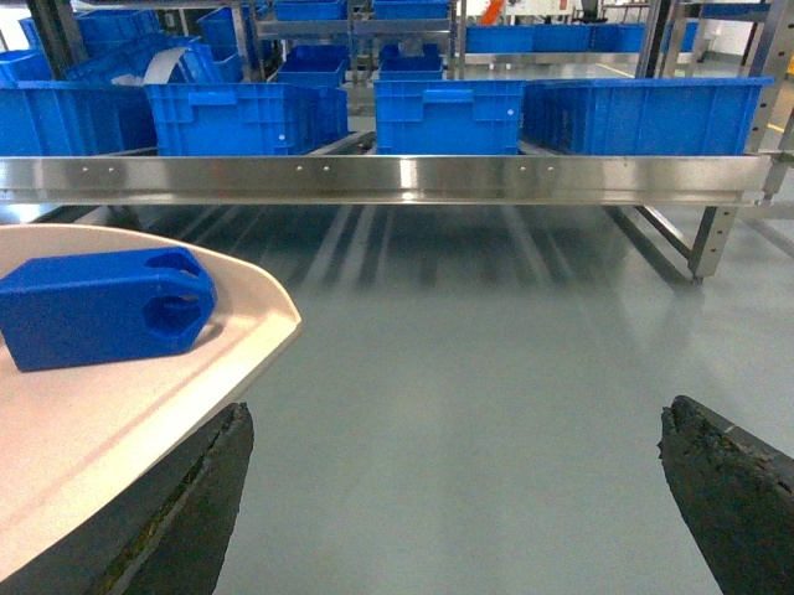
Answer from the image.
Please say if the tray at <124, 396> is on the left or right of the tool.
Left, judging by the image.

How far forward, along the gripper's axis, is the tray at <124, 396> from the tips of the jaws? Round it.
Something like 0.10 m.

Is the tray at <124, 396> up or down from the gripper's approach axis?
Go down.

